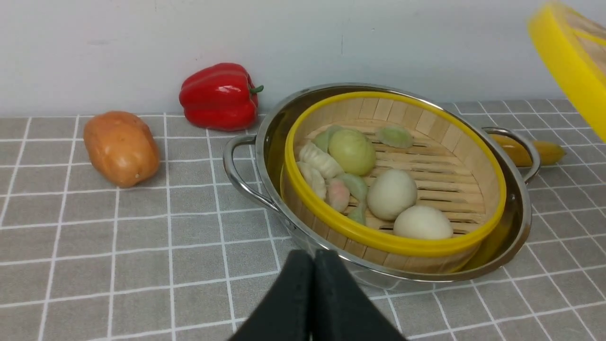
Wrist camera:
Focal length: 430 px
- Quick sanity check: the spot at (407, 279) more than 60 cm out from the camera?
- nope
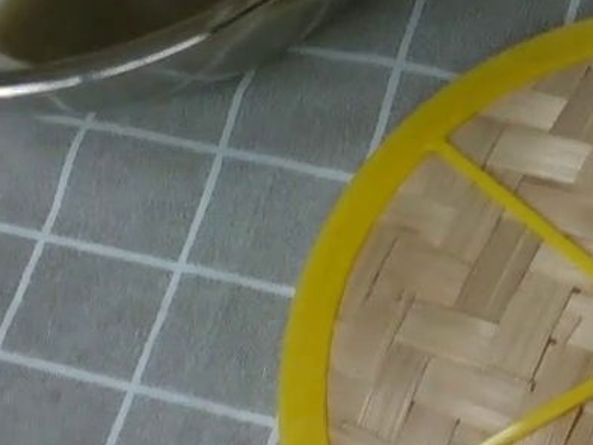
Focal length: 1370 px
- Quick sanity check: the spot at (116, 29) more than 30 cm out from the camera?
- yep
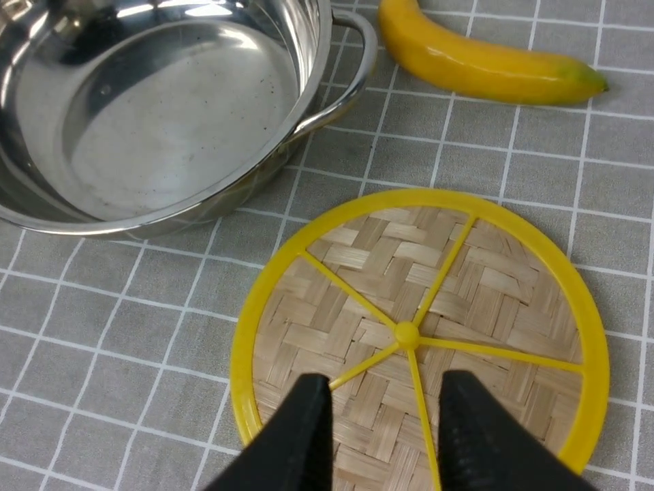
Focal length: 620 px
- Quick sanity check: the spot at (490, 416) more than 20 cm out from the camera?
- nope
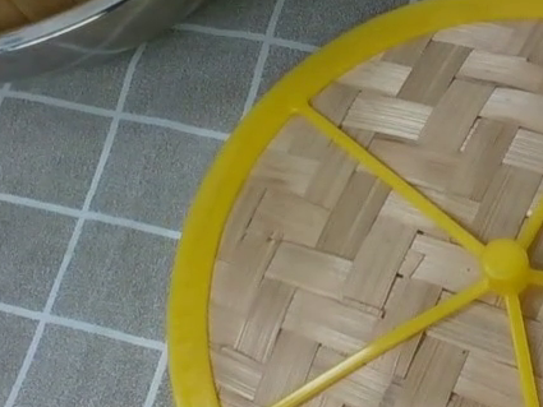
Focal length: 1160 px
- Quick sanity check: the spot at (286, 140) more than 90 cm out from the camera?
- nope
